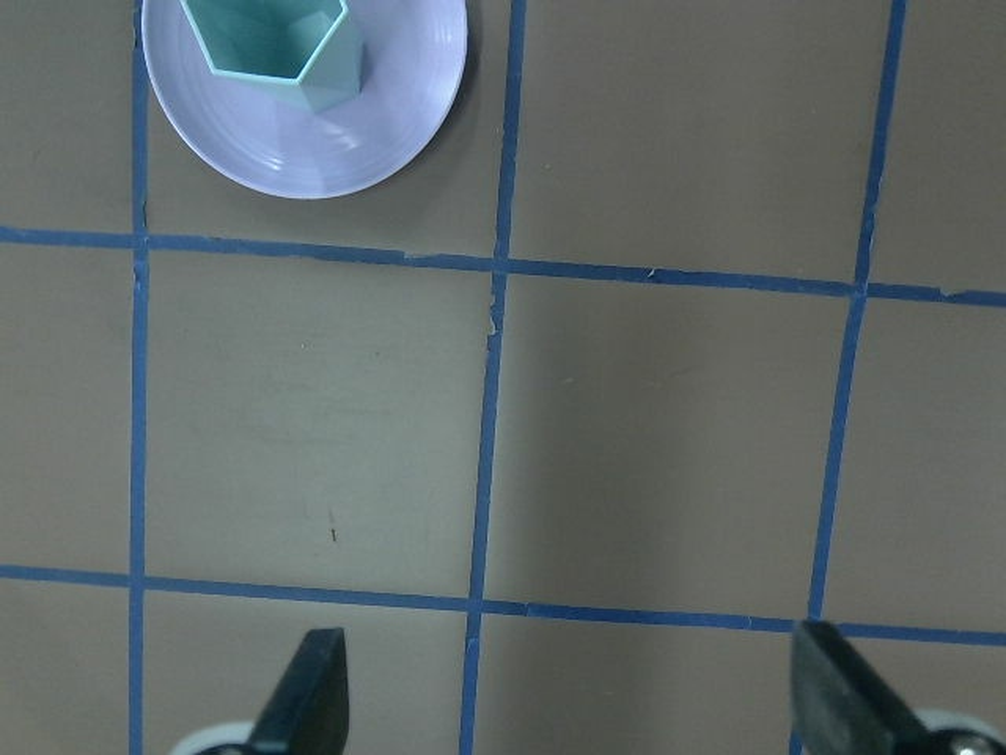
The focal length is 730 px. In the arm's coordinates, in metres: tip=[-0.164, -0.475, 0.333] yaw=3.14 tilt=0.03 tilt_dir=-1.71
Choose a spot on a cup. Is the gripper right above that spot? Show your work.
Cup: pixel (291, 47)
Spot straight below the gripper: (527, 421)
Offset right in the picture ~ -0.147 m
Offset up in the picture ~ 0.248 m
Picture right, in the arm's axes = (cos(yaw), sin(yaw)) = (cos(3.14), sin(3.14)) = (-1.000, 0.002)
Picture up, in the arm's axes = (-sin(yaw), cos(yaw)) = (-0.002, -1.000)
Move = offset right * picture right + offset up * picture up = -0.147 * (-1.000, 0.002) + 0.248 * (-0.002, -1.000) = (0.147, -0.248) m
Target = tip + move = (-0.164, -0.475) + (0.147, -0.248) = (-0.017, -0.723) m
Length of the move = sqrt(0.147**2 + (-0.248)**2) = 0.288 m
Lined up (within 0.02 m)? 0.288 >= 0.02, so no
